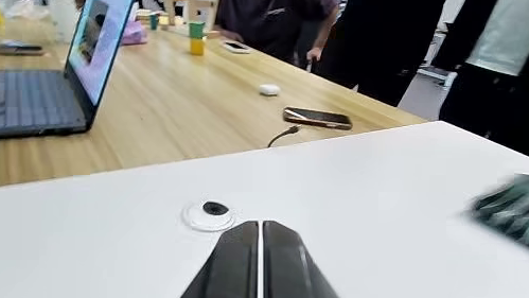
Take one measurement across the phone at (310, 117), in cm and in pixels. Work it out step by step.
Actual size ~ 14.2 cm
Edges: (283, 113), (351, 123)
Apparent size = sqrt((351 - 283)**2 + (123 - 113)**2) = 69 px
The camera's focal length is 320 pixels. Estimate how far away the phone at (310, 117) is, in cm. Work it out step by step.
Depth = focal length * actual size / apparent size = 320 * 14.2 / 69 = 65.9 cm
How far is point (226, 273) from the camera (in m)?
0.07
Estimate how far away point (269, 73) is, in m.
0.95
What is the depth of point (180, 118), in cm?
56.5
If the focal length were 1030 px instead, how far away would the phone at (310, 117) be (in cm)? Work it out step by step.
Depth = focal length * actual size / apparent size = 1030 * 14.2 / 69 = 212.0 cm
